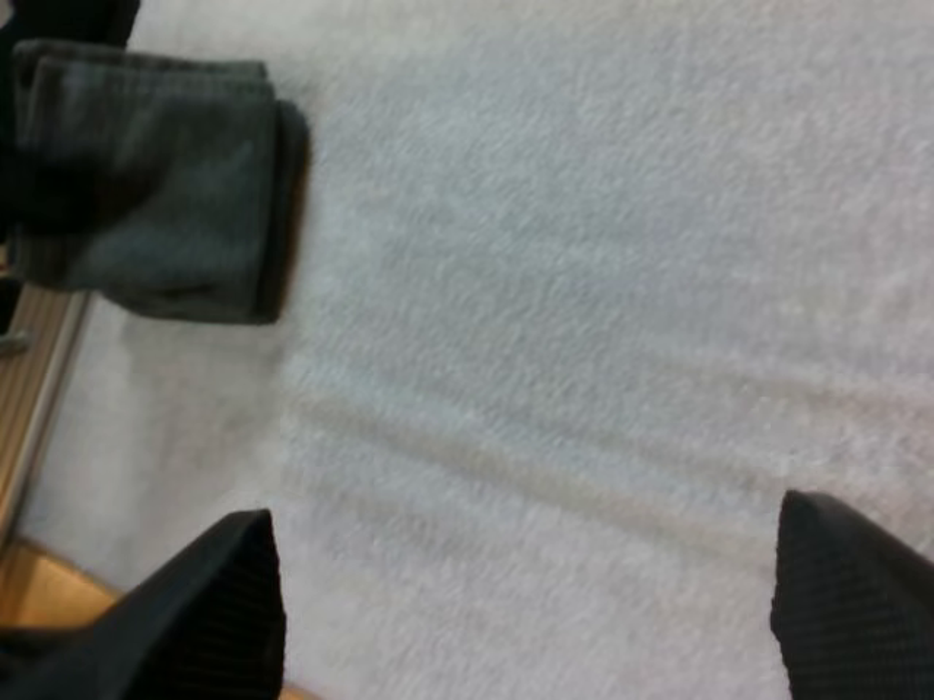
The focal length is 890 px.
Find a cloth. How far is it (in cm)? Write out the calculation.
Location: (172, 244)
Endpoints: (136, 313), (163, 59)
Size in pixels = sqrt((163 - 136)**2 + (313 - 59)**2) = 255 px
Physical size ~ 16.6 cm
Distance = focal length * physical size / size in pixels = 890 * 16.6 / 255 = 57.9 cm
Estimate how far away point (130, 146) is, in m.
0.54
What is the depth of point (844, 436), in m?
0.36
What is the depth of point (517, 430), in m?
0.45
